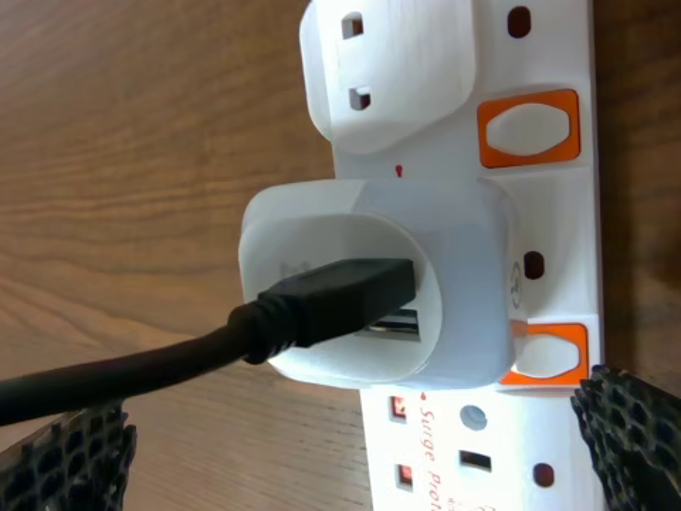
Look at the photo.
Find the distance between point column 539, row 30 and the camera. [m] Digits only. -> 0.100
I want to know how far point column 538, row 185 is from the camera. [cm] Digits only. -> 10.7
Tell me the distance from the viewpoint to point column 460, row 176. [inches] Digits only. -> 4.4
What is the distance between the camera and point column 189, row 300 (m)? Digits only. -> 0.224
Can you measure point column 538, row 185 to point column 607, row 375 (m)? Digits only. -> 0.044
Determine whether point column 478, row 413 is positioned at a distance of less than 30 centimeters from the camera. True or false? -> true
